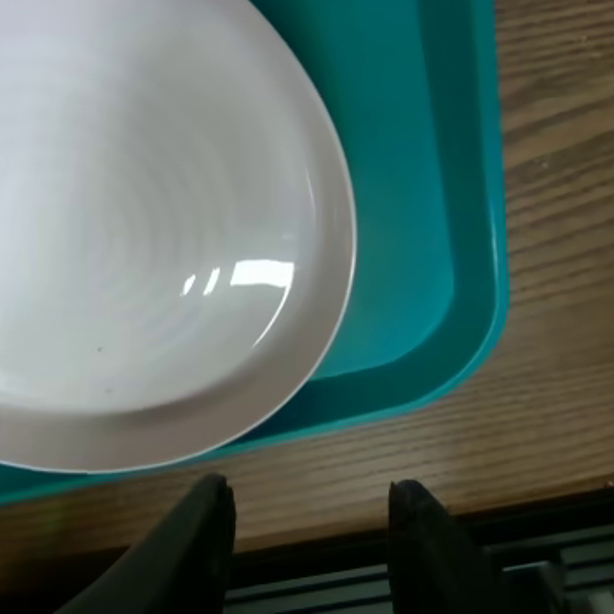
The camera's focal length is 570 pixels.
The pink plate near (51, 215) to the right of the gripper? Reply YES or NO. NO
Given that the pink plate near (51, 215) won't move, must the tray near (454, 215) go left or right to reach it? left
Considering only up and down in the image, which one takes the gripper away from the tray near (454, 215)? down
Does 20cm of forward motion undershoot the tray near (454, 215), in terms of where the gripper's fingertips end up? Reply YES or NO. NO
